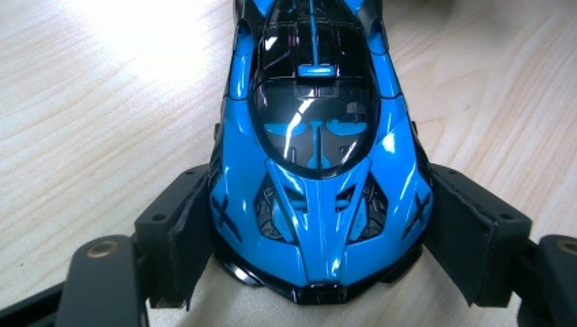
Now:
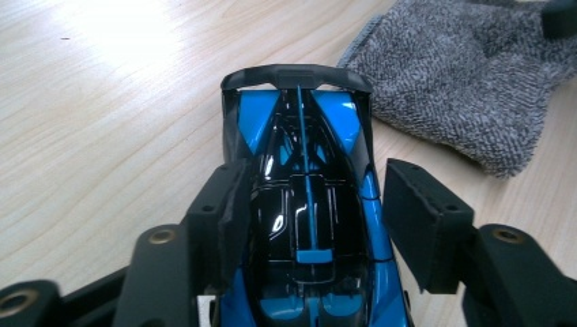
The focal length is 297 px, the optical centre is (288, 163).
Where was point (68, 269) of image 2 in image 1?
[88, 135]
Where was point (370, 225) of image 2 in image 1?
[378, 73]
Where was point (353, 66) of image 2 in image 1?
out of view
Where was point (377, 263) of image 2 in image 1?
[384, 99]
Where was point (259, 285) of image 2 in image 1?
[261, 117]
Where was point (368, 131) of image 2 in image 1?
[378, 3]
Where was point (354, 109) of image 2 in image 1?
out of view
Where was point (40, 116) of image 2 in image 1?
[69, 22]
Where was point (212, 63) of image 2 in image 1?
out of view
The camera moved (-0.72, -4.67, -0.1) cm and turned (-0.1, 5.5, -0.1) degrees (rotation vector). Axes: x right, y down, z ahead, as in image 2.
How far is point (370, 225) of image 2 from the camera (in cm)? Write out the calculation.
Same point in image 1: (378, 73)
Lens distortion: small
Corrected for the turn = (378, 73) rotated by (0.1, -5.5, 0.1) degrees = (348, 75)
Parallax in y = 75 − 225 = -150 px
Pixels from centre = 75 − 163 = -88 px
Depth = (focal length × move down − pixels from centre × move ahead) ÷ parallax = (297 × (-4.67) − (-88) × (-0.1)) ÷ (-150) = (-1386.99 − 8.8) ÷ (-150) = -1395.79 ÷ (-150) = 9.3 cm
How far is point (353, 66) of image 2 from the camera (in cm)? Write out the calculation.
Same point in image 1: out of view, so can't triangulate
Depth ≈ 16.2 cm
